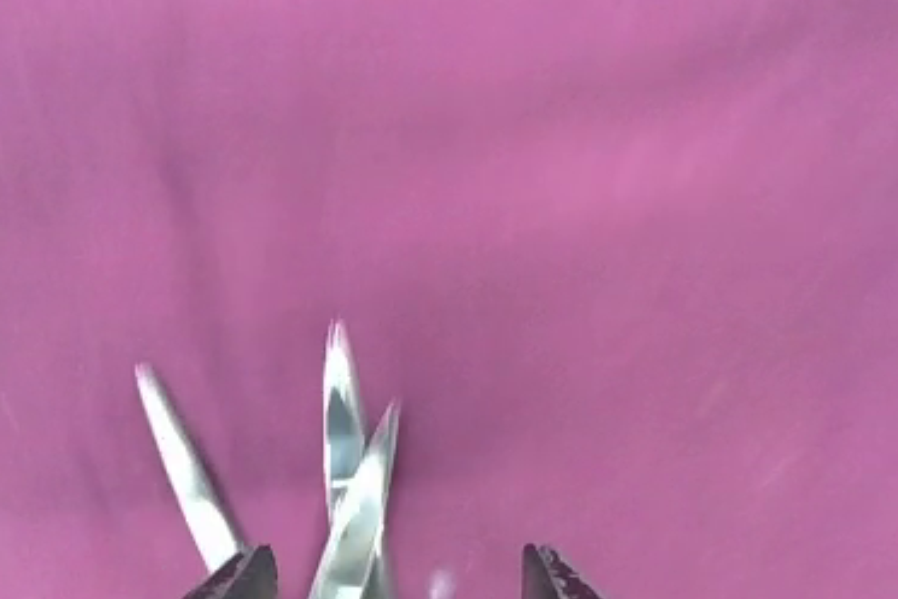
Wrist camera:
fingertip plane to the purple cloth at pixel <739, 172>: 0.074 m
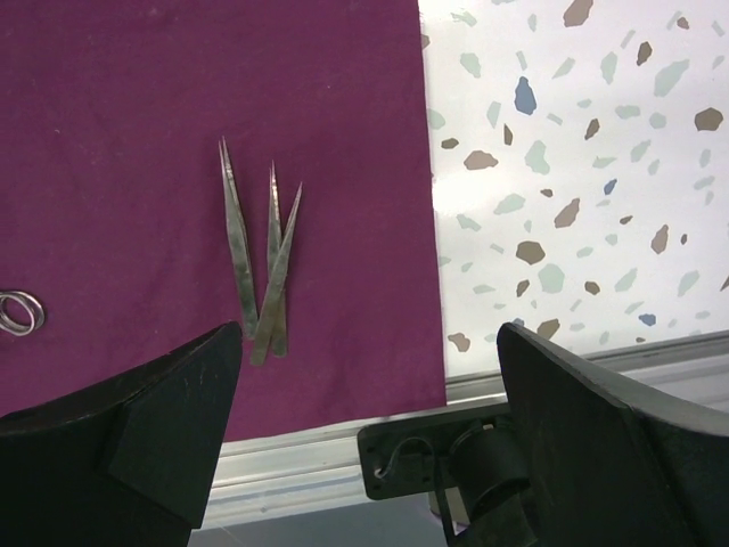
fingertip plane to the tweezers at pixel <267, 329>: 0.084 m
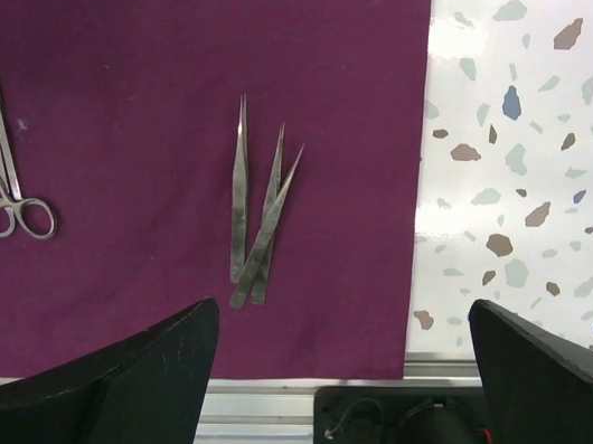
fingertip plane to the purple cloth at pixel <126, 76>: 0.186 m
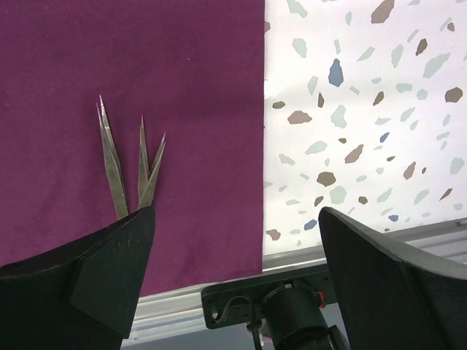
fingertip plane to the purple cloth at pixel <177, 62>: 0.105 m
